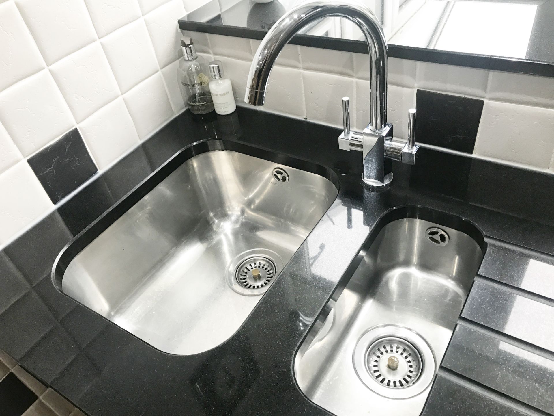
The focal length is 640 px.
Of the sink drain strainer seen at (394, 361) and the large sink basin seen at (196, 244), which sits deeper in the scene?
large sink basin

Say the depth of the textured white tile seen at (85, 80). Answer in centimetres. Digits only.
101.1

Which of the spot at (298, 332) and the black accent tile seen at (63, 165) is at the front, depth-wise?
spot at (298, 332)

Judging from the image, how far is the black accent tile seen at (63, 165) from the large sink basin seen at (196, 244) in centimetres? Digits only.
26.6

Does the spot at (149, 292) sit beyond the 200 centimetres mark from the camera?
No

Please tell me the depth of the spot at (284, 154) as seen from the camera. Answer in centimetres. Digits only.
107.2

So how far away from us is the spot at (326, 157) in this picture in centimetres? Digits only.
105.1

